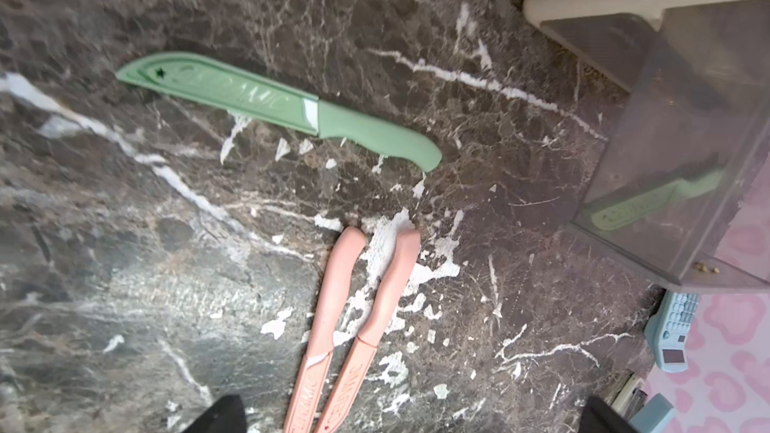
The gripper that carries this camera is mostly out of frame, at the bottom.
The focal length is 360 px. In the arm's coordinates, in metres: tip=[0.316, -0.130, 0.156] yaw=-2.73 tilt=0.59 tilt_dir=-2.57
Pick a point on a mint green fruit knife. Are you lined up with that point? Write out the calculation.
Mint green fruit knife: at (183, 74)
Spot straight below the gripper: (275, 227)
Gap right in the image ≈ -0.029 m
Gap up in the image ≈ 0.078 m
Image right, in the arm's axes = (cos(yaw), sin(yaw)) = (cos(-2.73), sin(-2.73)) = (-0.916, -0.400)
Image up, in the arm's axes = (-sin(yaw), cos(yaw)) = (0.400, -0.916)
Move = gap right × image right + gap up × image up = -0.029 × (-0.916, -0.400) + 0.078 × (0.400, -0.916) = (0.058, -0.060) m
Target = tip + move = (0.316, -0.130) + (0.058, -0.060) = (0.374, -0.190) m
Distance to move = √(0.058² + (-0.060)²) = 0.083 m
Lined up (within 0.02 m)? 0.083 ≥ 0.02, so no
